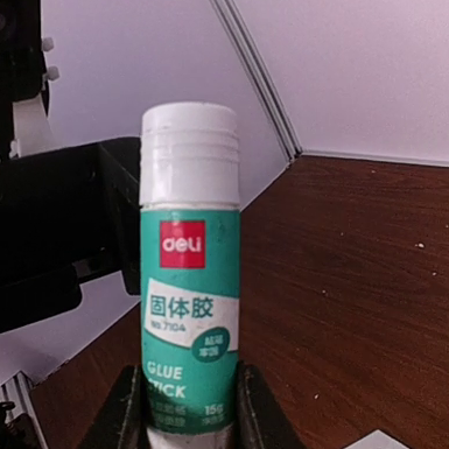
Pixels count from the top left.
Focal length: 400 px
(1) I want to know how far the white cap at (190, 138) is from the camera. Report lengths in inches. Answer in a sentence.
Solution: The range from the camera to the white cap at (190, 138) is 3.4 inches.
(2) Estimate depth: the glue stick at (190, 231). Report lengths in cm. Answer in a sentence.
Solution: The z-distance from the camera to the glue stick at (190, 231) is 8.2 centimeters.
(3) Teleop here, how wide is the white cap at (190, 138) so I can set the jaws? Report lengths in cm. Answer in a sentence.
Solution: Measured across, the white cap at (190, 138) comes to 2.2 centimeters.
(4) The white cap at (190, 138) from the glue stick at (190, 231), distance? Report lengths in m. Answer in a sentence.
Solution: A string stretched from the white cap at (190, 138) to the glue stick at (190, 231) would measure 0.020 meters.
